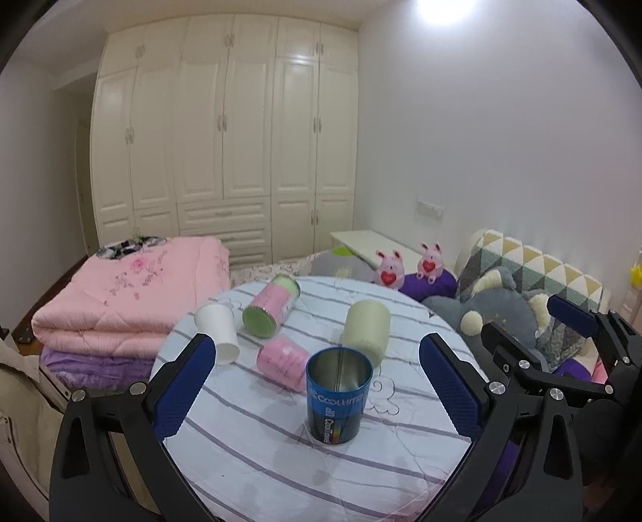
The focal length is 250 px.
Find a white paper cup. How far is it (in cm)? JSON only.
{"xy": [215, 319], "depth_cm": 36.0}
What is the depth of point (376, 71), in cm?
155.3
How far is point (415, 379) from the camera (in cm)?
32.5
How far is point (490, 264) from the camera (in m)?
0.85
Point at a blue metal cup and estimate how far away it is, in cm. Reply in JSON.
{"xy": [337, 372], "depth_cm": 25.3}
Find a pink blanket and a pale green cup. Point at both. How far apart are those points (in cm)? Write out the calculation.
Pink blanket: at (121, 307), depth: about 68.4 cm
Pale green cup: at (366, 330), depth: about 35.1 cm
Gap in the image plane: about 78.2 cm
Depth gap = 68.4 - 35.1 = 33.3 cm
Straight-line distance = sqrt(gap in the image plane^2 + depth gap^2) = sqrt(78.2^2 + 33.3^2) = 85.0 cm
